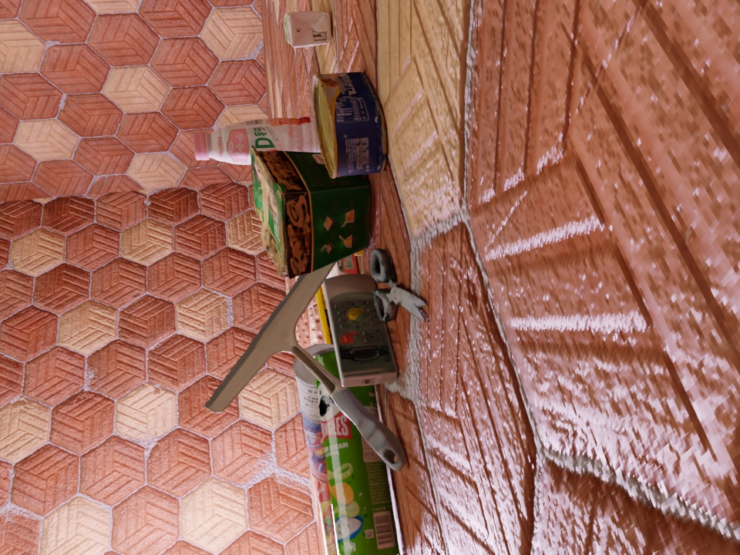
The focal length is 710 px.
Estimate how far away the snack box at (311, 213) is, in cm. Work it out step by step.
Opposite edges: (293, 152), (293, 278)
Actual span across the view ≈ 13.4 cm
Apparent span = 278 - 152 = 126 px
Distance = focal length · actual span / apparent span = 710 · 13.4 / 126 = 75.5 cm
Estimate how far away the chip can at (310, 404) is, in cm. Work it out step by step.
Opposite edges: (323, 343), (317, 481)
Actual span across the view ≈ 18.6 cm
Apparent span = √((323 - 317)² + (481 - 343)²) = 138 px
Distance = focal length · actual span / apparent span = 710 · 18.6 / 138 = 95.7 cm
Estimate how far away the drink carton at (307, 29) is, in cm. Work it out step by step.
Opposite edges: (284, 29), (331, 29)
Actual span across the view ≈ 6.2 cm
Apparent span = 331 - 284 = 47 px
Distance = focal length · actual span / apparent span = 710 · 6.2 / 47 = 93.7 cm
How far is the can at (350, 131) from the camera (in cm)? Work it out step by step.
Opposite edges: (345, 72), (356, 175)
Actual span across the view ≈ 9.8 cm
Apparent span = √((356 - 345)² + (175 - 72)²) = 104 px
Distance = focal length · actual span / apparent span = 710 · 9.8 / 104 = 66.9 cm
